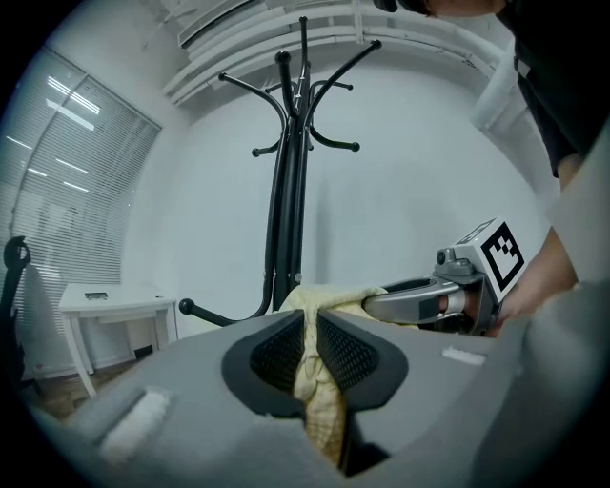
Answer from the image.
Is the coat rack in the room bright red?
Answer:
No, the coat rack is black.
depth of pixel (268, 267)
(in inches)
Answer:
8
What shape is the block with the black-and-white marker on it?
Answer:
It is shaped like a cube.
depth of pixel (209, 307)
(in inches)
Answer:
29
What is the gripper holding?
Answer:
The gripper is pinching a piece of pale yellow fabric between its jaws.
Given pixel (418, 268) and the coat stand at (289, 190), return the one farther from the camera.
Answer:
pixel (418, 268)
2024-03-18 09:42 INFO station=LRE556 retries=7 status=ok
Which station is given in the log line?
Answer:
The station in the log line is LRE556.
